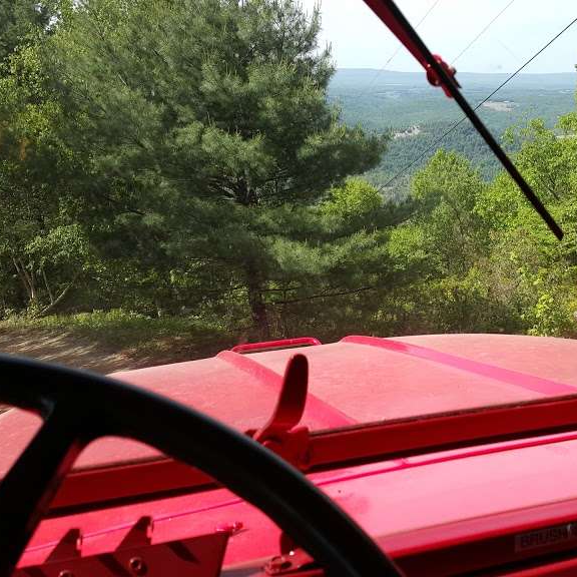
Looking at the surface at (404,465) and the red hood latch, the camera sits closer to the red hood latch.
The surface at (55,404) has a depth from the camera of 71.6 centimetres.
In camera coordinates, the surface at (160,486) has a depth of 113.2 centimetres.
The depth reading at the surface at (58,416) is 71.6 centimetres.
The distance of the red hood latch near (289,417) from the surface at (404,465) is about 25.6 centimetres.
